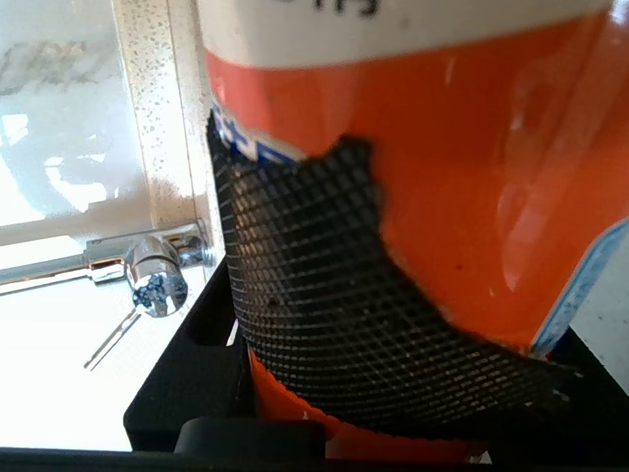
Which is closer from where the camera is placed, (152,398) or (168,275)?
(152,398)

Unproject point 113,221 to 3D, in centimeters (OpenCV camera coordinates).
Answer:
(-20.3, -1.4, 43.8)

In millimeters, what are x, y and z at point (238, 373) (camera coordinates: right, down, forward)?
(-15, 27, 83)

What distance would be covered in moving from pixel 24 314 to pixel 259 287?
47.5 cm

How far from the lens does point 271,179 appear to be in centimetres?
5.8

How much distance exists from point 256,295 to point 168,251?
345mm

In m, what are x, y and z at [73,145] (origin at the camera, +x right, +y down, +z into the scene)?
(-0.221, -0.083, 0.398)

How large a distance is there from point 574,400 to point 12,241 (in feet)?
1.539

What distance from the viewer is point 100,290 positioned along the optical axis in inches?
18.18

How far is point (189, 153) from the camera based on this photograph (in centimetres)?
43.6

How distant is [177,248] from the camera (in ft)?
1.350

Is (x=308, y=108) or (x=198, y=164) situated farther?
(x=198, y=164)

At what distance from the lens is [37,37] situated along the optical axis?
1.173 feet

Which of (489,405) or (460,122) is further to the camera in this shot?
(489,405)

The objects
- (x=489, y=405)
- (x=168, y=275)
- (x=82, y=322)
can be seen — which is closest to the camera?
(x=489, y=405)

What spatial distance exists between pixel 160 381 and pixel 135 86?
38.2 cm

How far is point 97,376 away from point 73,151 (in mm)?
266

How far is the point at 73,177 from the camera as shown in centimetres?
40.8

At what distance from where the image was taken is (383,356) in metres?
0.067

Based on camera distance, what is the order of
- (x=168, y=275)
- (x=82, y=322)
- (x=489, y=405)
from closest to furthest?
(x=489, y=405), (x=168, y=275), (x=82, y=322)

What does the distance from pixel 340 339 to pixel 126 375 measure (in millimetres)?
530

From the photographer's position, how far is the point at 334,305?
0.211ft

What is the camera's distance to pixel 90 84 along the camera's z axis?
38.5 cm
